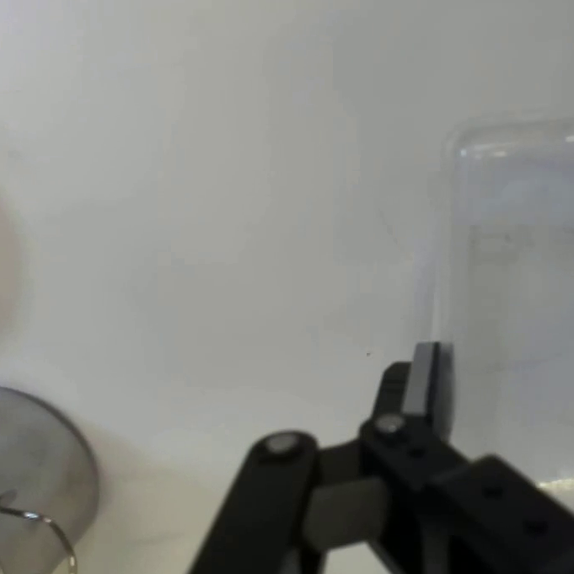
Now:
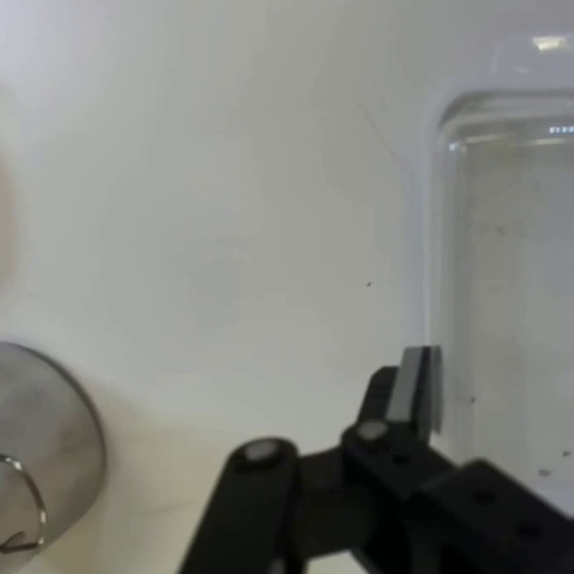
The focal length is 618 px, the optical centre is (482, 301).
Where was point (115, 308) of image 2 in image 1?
[119, 359]
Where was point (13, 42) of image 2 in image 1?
[32, 110]
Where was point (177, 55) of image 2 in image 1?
[202, 140]
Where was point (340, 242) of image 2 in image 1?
[344, 314]
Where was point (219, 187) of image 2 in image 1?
[233, 259]
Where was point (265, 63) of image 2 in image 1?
[287, 156]
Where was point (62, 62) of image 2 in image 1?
[83, 134]
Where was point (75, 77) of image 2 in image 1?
[95, 150]
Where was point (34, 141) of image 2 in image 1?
[46, 203]
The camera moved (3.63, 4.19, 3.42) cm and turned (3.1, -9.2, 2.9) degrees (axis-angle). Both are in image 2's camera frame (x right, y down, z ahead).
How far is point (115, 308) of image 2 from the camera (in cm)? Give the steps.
In image 1: (119, 359)
Lens distortion: small
Corrected for the turn = (119, 359) rotated by (-3.1, 9.2, -2.9) degrees = (244, 402)
Disparity in x = 244 - 115 = 129 px
Pixels from centre = 244 - 482 = -238 px
Depth = (focal length × move right - pixels from centre × move ahead) / disparity = (618 × 3.63 - (-238) × 3.42) / 129 = (2243.34 - (-813.96)) / 129 = 3057.3 / 129 = 23.7 cm
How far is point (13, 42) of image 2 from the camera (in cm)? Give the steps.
In image 1: (32, 110)
Lens distortion: small
Corrected for the turn = (32, 110) rotated by (-3.1, 9.2, -2.9) degrees = (167, 180)
Disparity in x = 167 - 13 = 154 px
Pixels from centre = 167 - 482 = -315 px
Depth = (focal length × move right - pixels from centre × move ahead) / disparity = (618 × 3.63 - (-315) × 3.42) / 154 = (2243.34 - (-1077.3)) / 154 = 3320.64 / 154 = 21.6 cm
